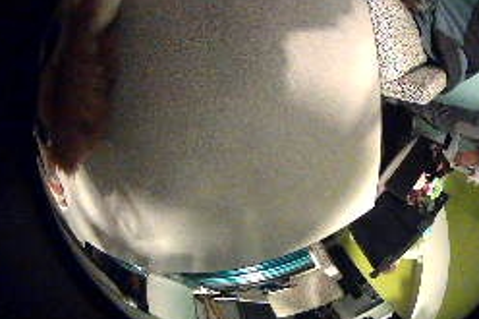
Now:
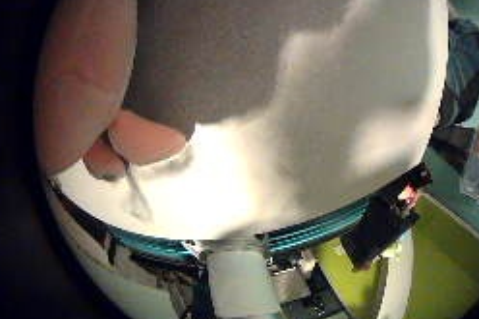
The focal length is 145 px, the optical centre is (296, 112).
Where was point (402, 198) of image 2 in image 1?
[418, 188]
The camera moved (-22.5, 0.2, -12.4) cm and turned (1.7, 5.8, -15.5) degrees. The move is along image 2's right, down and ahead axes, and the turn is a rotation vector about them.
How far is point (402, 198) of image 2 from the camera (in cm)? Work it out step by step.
Match in image 1: (418, 188)
Lens distortion: too large to triangulate
Estimated depth: about 68.3 cm
